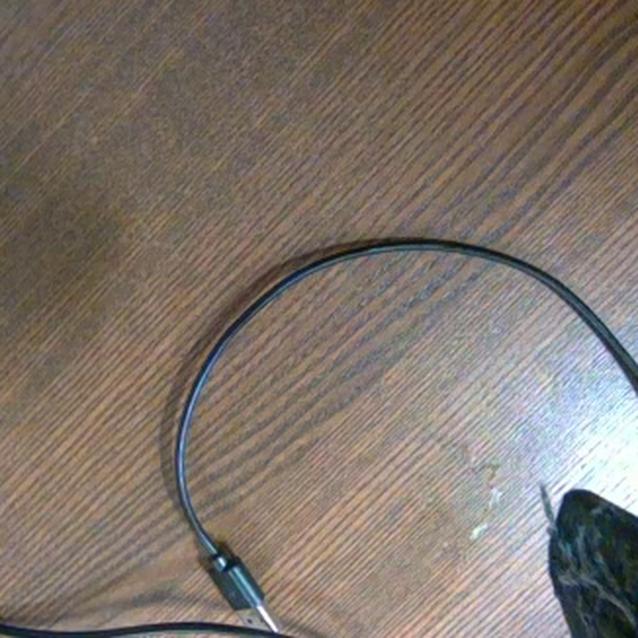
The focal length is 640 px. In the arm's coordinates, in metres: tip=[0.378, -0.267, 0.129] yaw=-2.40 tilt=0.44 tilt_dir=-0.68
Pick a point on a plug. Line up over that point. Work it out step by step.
Plug: pixel (233, 580)
Where the gripper would land: (281, 380)
Offset right in the image ≈ -0.016 m
Offset up in the image ≈ -0.072 m
Image right, in the arm's axes = (cos(yaw), sin(yaw)) = (cos(-2.40), sin(-2.40)) = (-0.737, -0.675)
Image up, in the arm's axes = (-sin(yaw), cos(yaw)) = (0.675, -0.737)
Move = offset right · image right + offset up · image up = -0.016 · (-0.737, -0.675) + (-0.072) · (0.675, -0.737) = (-0.037, 0.064) m
Goal = tip + move = (0.378, -0.267) + (-0.037, 0.064) = (0.341, -0.203) m
Length of the move = √((-0.037)² + 0.064²) = 0.074 m
Already lined up (within 0.02 m)? 0.074 ≥ 0.02, so no
